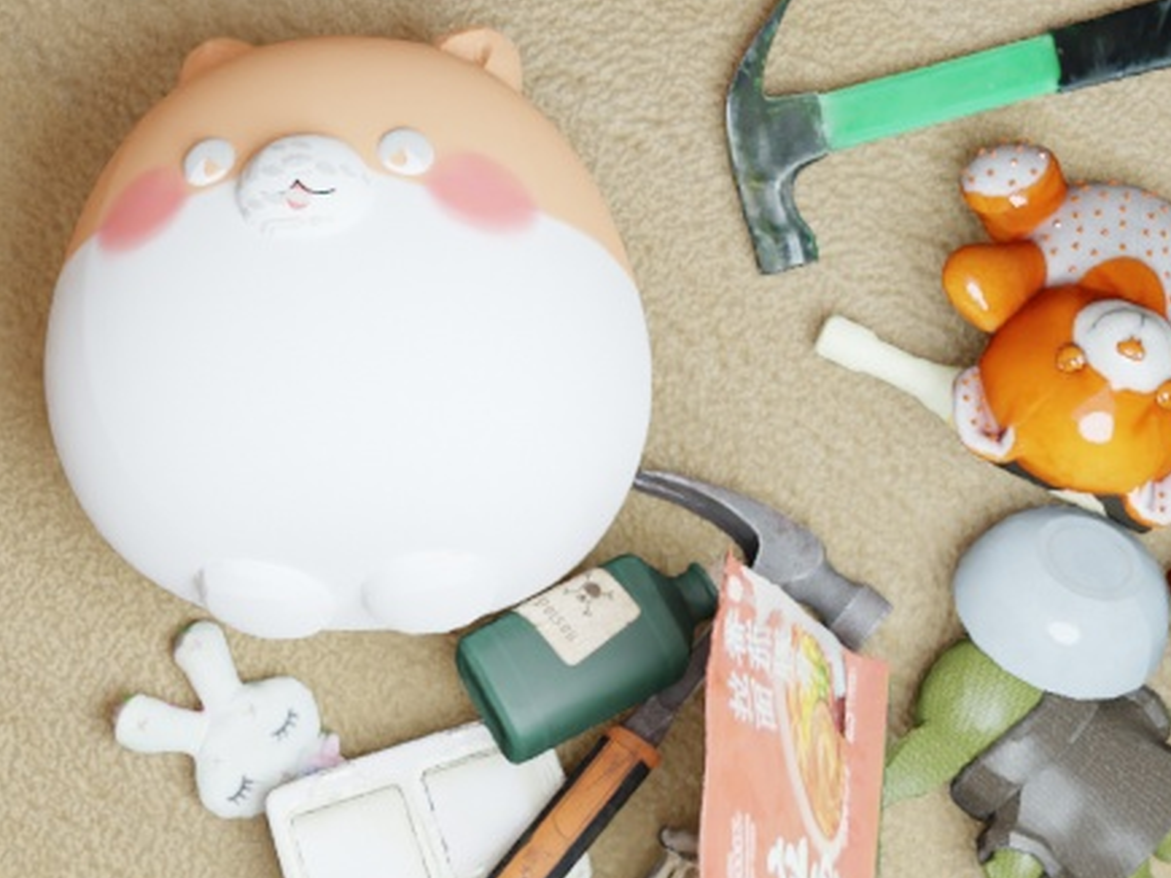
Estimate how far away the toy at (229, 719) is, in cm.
120.8
